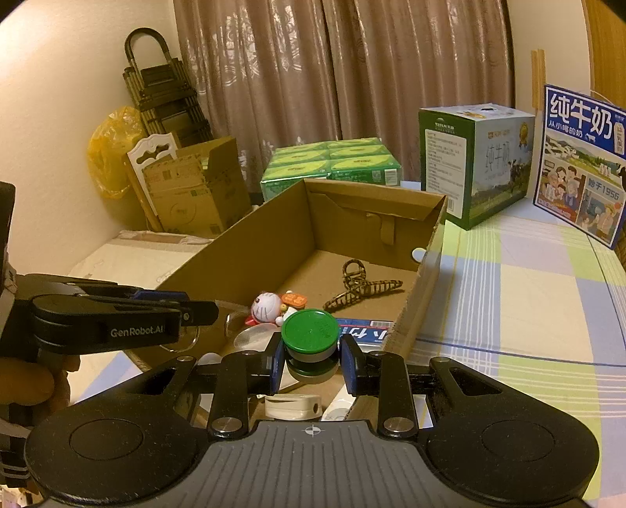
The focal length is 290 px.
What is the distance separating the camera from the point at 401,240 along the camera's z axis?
0.388 meters

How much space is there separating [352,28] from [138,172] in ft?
4.062

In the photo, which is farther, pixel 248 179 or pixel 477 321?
pixel 248 179

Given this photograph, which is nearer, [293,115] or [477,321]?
[477,321]

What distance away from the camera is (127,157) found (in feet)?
3.653

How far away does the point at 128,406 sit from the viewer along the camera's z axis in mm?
55

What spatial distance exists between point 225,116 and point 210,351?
5.775 ft

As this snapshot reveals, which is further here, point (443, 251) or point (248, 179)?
point (248, 179)

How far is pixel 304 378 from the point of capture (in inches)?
5.17

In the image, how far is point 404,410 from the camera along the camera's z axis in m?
0.062

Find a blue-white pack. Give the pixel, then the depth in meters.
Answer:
[364,331], 0.292 meters

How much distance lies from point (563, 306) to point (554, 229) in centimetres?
22.9

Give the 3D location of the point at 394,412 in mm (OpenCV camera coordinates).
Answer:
(19, 34, 62)

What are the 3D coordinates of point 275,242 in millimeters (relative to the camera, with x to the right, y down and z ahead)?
(-52, -38, 399)

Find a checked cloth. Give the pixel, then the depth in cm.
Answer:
[528, 293], 33.6 cm

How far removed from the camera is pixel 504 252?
16.20 inches

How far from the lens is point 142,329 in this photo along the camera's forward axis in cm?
12.8

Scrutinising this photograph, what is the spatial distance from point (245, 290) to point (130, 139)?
51.94 inches

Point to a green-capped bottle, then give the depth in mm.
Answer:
[311, 340], 128 mm

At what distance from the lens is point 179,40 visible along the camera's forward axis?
1.345m

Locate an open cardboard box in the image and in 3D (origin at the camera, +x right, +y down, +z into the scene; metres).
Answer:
[430,250], at (0.106, -0.018, 0.249)
